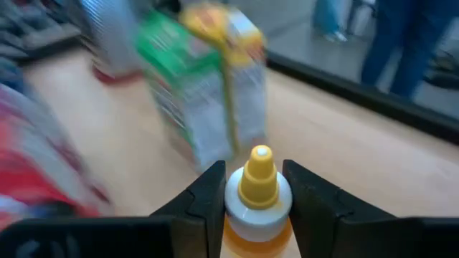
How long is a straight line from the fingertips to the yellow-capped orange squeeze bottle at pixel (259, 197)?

2.8 centimeters

